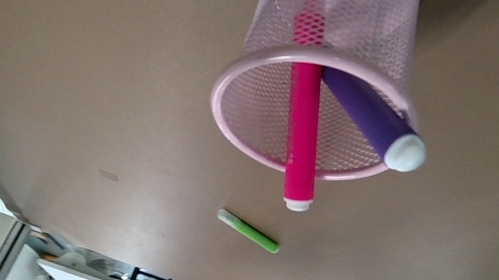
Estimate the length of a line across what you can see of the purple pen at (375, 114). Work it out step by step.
Real span ≈ 1.4 cm
Edges: (358, 127), (389, 104)
Span in pixels = √((389 - 358)² + (127 - 104)²) = 39 px
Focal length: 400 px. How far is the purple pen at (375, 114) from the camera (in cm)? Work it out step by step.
Distance from the camera = focal length · real span / span in pixels = 400 · 1.4 / 39 = 14.4 cm
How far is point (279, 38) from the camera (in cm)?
16.3
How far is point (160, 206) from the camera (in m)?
0.637
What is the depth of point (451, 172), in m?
0.330
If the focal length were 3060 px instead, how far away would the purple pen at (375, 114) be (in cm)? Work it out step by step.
Distance from the camera = focal length · real span / span in pixels = 3060 · 1.4 / 39 = 109.8 cm
